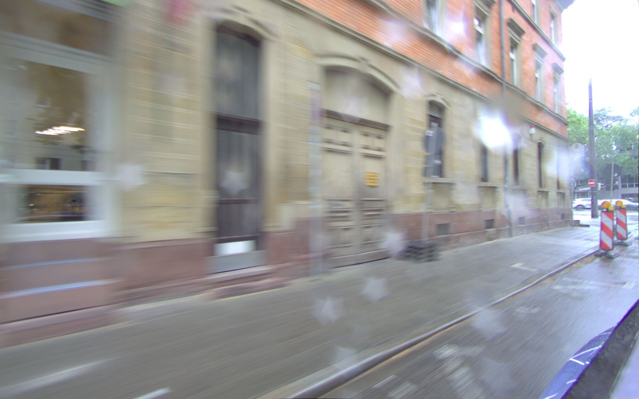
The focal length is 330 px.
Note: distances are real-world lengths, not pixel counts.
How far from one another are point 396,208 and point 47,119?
25.9 ft

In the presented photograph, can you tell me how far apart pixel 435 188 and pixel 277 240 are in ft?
16.8

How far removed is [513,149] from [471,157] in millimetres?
4859

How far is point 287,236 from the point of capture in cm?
541

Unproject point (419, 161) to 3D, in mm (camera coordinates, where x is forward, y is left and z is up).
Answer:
(8126, -2573, 818)

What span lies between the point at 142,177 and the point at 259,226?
6.19 ft

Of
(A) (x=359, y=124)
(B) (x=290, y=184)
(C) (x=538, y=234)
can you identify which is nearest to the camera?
(B) (x=290, y=184)

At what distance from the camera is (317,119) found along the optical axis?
221 inches

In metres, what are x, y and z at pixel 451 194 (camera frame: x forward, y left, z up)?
(9.13, -3.76, 0.03)

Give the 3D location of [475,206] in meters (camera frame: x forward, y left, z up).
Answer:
(10.05, -4.87, -0.33)

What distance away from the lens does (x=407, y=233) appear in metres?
7.58

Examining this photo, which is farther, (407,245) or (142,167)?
(407,245)

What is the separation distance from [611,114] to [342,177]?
91582 mm

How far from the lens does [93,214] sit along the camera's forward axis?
4.18 metres

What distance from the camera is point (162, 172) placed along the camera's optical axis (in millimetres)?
4216

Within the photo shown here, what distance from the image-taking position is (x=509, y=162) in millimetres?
12167

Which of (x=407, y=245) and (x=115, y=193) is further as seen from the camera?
(x=407, y=245)

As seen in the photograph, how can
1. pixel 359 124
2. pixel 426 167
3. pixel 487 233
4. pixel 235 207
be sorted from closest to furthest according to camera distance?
1. pixel 235 207
2. pixel 359 124
3. pixel 426 167
4. pixel 487 233

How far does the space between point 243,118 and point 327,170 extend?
79.4 inches

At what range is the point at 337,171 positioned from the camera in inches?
260

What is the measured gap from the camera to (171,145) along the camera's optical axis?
14.0 ft

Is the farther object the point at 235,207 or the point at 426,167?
the point at 426,167

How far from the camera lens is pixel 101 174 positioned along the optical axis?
14.1 ft
